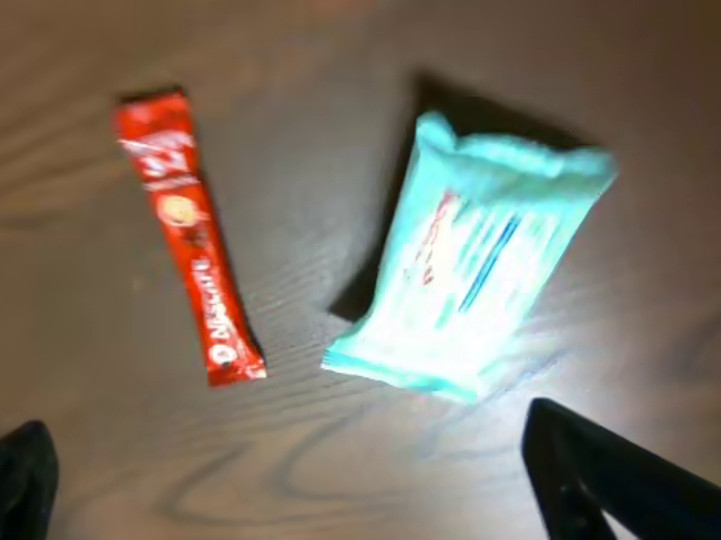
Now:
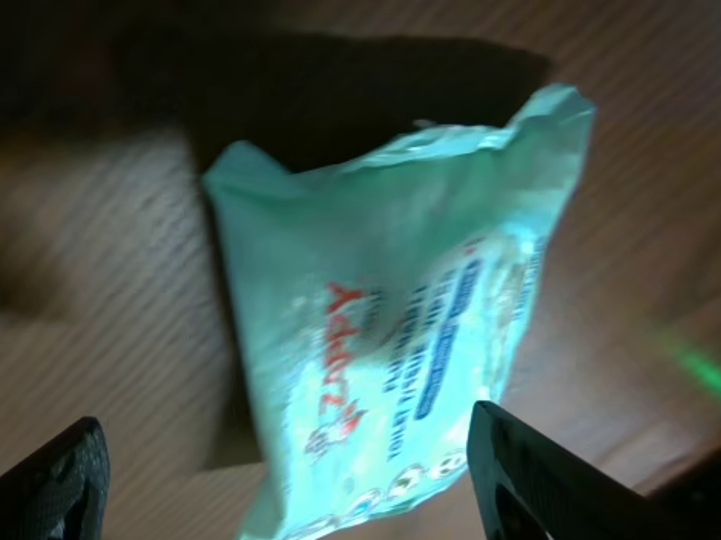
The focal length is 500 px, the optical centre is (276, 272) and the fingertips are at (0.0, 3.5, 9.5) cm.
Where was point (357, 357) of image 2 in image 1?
[444, 236]
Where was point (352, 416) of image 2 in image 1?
[427, 276]
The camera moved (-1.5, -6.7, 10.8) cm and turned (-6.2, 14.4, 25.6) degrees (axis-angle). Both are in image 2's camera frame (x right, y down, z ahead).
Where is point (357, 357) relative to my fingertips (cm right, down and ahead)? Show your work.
Match in image 1: (444, 236)
Lens distortion: small
With the camera's turn undone = (444, 236) rotated by (6.2, -14.4, -25.6) degrees = (276, 145)
Parallax in y = 145 - 357 = -212 px
Pixels from centre = 145 - 272 = -127 px
Depth = (focal length * move down - pixels from centre * move ahead) / parallax = (500 * (-6.7) - (-127) * 10.8) / (-212) = (-3350 - (-1371.6)) / (-212) = -1978.4 / (-212) = 9.3 cm
Right of the camera = (x - centre x) * depth / focal length = (357 - 276) * 9.3 / 500 = 1.5 cm
Down from the camera = (y - centre y) * depth / focal length = (357 - 272) * 9.3 / 500 = 1.6 cm
Offset = (right, down, depth) - fingertips = (1.5, 1.6, 9.3) - (0.0, 3.5, 9.5) = (1.5, -1.9, -0.2) cm
Would closing now pinch that exact spot? maybe
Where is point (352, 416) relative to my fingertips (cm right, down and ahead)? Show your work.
Match in image 1: (427, 276)
Lens distortion: small
With the camera's turn undone = (427, 276) rotated by (6.2, -14.4, -25.6) degrees = (277, 187)
Parallax in y = 187 - 416 = -229 px
Pixels from centre = 187 - 272 = -85 px
Depth = (focal length * move down - pixels from centre * move ahead) / parallax = (500 * (-6.7) - (-85) * 10.8) / (-229) = (-3350 - (-918)) / (-229) = -2432 / (-229) = 10.6 cm
Right of the camera = (x - centre x) * depth / focal length = (352 - 276) * 10.6 / 500 = 1.6 cm
Down from the camera = (y - centre y) * depth / focal length = (416 - 272) * 10.6 / 500 = 3.1 cm
Offset = (right, down, depth) - fingertips = (1.6, 3.1, 10.6) - (0.0, 3.5, 9.5) = (1.6, -0.4, 1.1) cm
Would closing now pinch that exact spot? maybe
